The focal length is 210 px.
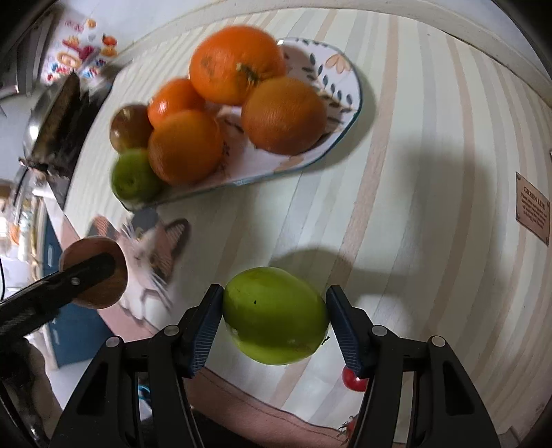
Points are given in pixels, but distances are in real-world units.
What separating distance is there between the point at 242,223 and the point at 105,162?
1.038 ft

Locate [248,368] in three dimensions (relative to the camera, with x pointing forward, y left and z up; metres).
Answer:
(0.155, 0.022, -0.115)

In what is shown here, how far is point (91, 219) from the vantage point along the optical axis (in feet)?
0.89

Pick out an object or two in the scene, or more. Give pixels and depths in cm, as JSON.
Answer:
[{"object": "plate", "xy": [238, 155], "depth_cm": 16.7}, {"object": "green apple", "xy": [274, 315], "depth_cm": 9.0}]

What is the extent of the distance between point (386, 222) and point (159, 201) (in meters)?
0.18

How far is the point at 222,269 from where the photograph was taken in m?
0.17

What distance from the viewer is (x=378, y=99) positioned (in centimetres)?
14.1

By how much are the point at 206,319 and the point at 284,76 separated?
0.17 meters

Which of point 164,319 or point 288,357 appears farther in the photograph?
point 164,319

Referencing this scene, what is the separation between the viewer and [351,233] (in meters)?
0.14

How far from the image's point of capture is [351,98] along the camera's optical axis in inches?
4.88

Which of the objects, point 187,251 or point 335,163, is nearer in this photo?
point 335,163

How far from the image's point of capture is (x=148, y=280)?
0.660ft

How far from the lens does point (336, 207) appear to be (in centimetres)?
14.6

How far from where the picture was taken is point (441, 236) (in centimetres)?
11.8

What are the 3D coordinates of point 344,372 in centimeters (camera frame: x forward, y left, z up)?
(11.9, -4.8, -9.6)

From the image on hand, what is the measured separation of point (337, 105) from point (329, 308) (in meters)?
0.14

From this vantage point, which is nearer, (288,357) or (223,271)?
(288,357)
